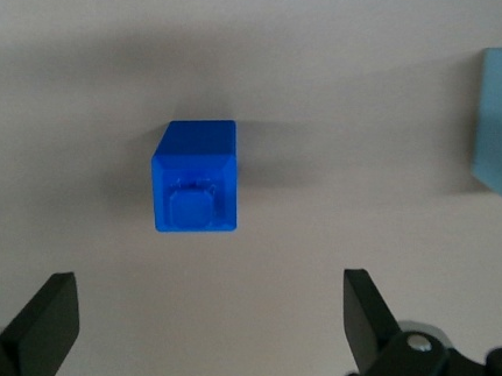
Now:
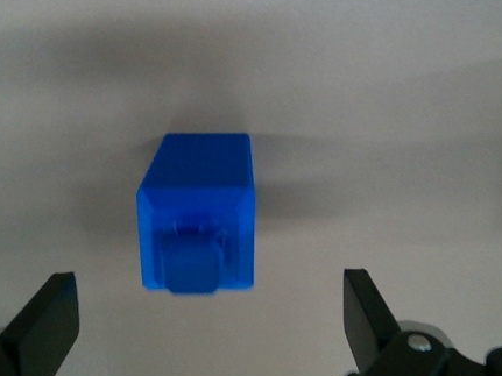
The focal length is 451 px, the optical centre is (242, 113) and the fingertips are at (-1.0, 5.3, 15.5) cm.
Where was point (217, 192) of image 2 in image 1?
[208, 157]
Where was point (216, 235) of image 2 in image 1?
[208, 188]
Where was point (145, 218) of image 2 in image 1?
[157, 177]
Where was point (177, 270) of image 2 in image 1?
[181, 211]
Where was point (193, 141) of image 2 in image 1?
[192, 125]
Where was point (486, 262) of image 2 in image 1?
[422, 222]
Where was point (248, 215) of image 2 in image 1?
[232, 177]
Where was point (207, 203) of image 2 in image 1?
[203, 166]
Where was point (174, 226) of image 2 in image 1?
[178, 182]
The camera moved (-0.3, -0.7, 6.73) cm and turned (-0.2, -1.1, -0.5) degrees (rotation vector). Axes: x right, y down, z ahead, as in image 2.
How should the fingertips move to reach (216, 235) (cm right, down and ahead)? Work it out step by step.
In image 1: (208, 188)
Lens distortion: small
Without the rotation = (208, 188) rotated by (0.2, 1.1, 0.5) degrees = (216, 186)
Shift in y = 186 − 235 = -49 px
Pixels from centre = 186 − 113 = 73 px
Depth = (focal length × move down − pixels from centre × move ahead) / shift = (451 × (-0.7) − 73 × 6.73) / (-49) = (-315.7 − 491.29) / (-49) = -806.99 / (-49) = 16.5 cm
Right of the camera = (x − centre x) × depth / focal length = (216 − 242) × 16.5 / 451 = -1.0 cm
Down from the camera = (y − centre y) × depth / focal length = (235 − 113) × 16.5 / 451 = 4.5 cm
From the fingertips = (right, down, depth) − fingertips = (-1.0, 4.5, 16.5) − (-1.0, 5.3, 15.5) = (0.0, -0.8, 1.0) cm
Is that point where the fingertips would close? maybe
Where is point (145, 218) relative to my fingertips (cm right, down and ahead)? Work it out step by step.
In image 1: (157, 177)
Lens distortion: small
Without the rotation = (157, 177) rotated by (0.2, 1.1, 0.5) degrees = (165, 174)
Shift in y = 174 − 218 = -44 px
Pixels from centre = 174 − 113 = 61 px
Depth = (focal length × move down − pixels from centre × move ahead) / shift = (451 × (-0.7) − 61 × 6.73) / (-44) = (-315.7 − 410.53) / (-44) = -726.23 / (-44) = 16.5 cm
Right of the camera = (x − centre x) × depth / focal length = (145 − 242) × 16.5 / 451 = -3.5 cm
Down from the camera = (y − centre y) × depth / focal length = (218 − 113) × 16.5 / 451 = 3.8 cm
From the fingertips = (right, down, depth) − fingertips = (-3.5, 3.8, 16.5) − (-1.0, 5.3, 15.5) = (-2.5, -1.5, 1.0) cm
Is that point where the fingertips would close? maybe
